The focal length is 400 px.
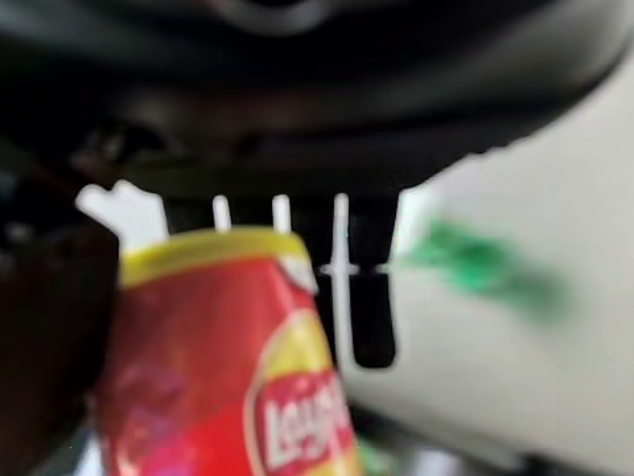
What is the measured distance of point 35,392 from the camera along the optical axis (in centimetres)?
7.0

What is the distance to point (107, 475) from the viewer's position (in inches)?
3.59

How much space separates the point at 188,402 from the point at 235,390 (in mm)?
11

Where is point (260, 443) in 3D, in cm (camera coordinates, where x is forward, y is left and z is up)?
(9.2, 1.4, -4.9)

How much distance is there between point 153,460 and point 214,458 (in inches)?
0.54

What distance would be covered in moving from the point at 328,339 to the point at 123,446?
2.50 inches

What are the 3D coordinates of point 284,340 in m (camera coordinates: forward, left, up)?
(0.091, 0.008, -0.024)

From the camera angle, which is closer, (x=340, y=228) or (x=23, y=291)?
(x=23, y=291)

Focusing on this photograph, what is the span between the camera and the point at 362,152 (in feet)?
0.232

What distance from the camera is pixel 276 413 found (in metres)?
0.094

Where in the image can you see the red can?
(235, 405)

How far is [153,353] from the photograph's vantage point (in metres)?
0.087

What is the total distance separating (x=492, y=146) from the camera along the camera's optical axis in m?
0.071

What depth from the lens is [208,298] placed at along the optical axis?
87 mm

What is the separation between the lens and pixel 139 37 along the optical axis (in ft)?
0.159

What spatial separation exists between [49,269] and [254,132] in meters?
0.044

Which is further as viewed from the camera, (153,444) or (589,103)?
(589,103)

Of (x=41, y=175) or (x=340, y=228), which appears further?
(x=340, y=228)
